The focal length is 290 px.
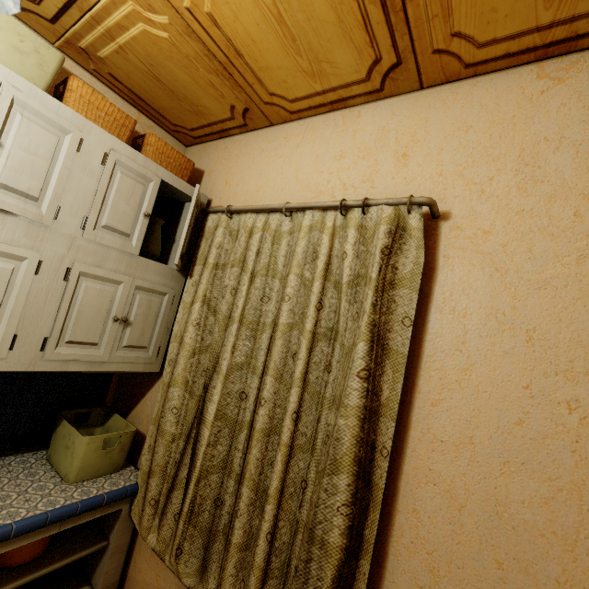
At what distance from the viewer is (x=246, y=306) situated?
137 cm

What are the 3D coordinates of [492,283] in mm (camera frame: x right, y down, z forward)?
(667, -36, 991)

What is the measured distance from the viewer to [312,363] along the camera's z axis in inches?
45.9

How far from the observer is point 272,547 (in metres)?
1.09

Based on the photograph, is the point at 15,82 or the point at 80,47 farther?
the point at 80,47

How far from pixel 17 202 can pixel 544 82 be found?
1996 millimetres

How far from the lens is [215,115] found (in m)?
1.78

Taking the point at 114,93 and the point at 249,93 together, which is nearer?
the point at 249,93

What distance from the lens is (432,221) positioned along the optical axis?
1.14 m

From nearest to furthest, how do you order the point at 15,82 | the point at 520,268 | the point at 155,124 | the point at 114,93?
the point at 520,268 < the point at 15,82 < the point at 114,93 < the point at 155,124

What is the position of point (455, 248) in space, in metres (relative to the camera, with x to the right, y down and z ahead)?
(0.59, -0.17, 1.08)

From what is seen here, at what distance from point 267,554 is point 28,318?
133cm

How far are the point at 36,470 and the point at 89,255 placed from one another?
3.64 ft

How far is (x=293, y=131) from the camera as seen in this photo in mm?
1655

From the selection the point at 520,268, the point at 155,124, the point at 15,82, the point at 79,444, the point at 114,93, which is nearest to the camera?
the point at 520,268

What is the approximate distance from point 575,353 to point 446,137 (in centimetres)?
89

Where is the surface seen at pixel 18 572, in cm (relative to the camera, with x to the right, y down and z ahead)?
(-117, 118, 125)

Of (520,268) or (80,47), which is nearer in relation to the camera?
(520,268)

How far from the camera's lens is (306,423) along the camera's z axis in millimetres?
1141

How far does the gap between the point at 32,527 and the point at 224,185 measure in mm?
1868

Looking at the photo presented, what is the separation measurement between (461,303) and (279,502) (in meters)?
0.99

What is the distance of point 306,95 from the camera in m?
1.47

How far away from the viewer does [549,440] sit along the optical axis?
2.74ft
